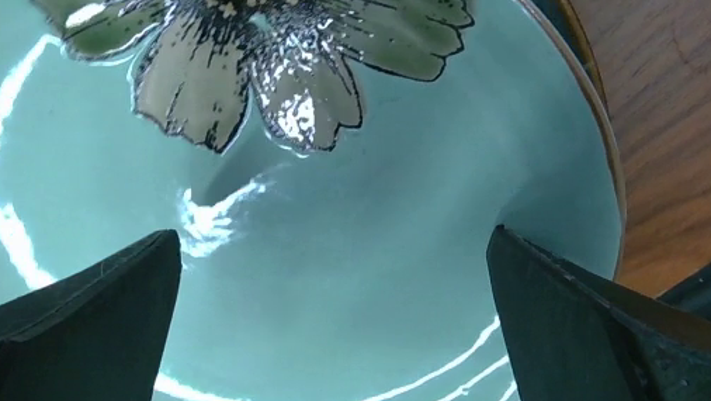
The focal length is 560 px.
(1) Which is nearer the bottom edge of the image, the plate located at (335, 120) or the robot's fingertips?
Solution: the robot's fingertips
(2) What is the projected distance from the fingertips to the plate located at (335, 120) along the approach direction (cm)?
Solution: about 2.0cm
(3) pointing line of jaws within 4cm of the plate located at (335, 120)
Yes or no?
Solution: yes
